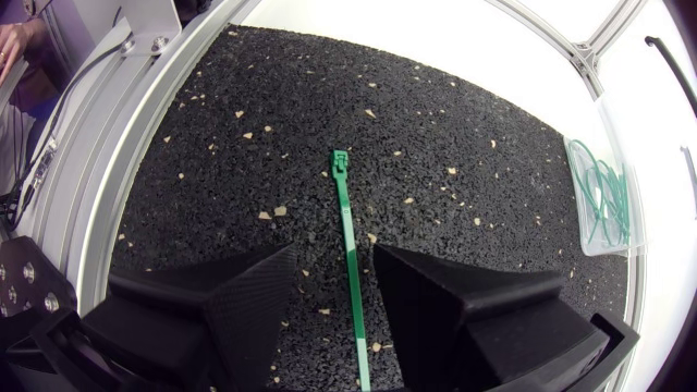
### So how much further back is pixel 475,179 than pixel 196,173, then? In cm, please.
about 2.5cm

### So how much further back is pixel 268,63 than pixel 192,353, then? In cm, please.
about 12.0cm

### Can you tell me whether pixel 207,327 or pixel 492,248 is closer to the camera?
pixel 207,327

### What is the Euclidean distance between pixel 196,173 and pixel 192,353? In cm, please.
about 10.6cm

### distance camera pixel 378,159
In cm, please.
about 14.1cm

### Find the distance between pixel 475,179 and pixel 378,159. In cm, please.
about 6.9cm

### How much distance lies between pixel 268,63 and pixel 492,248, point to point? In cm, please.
about 19.6cm

